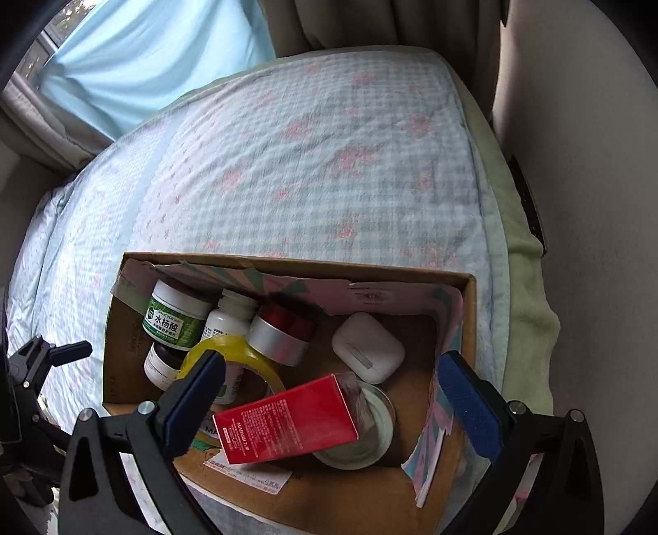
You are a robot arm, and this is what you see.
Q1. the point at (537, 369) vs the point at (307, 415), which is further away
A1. The point at (537, 369)

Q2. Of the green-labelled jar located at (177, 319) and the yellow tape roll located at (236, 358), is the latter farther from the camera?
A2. No

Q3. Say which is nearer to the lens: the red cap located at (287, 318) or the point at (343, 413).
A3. The point at (343, 413)

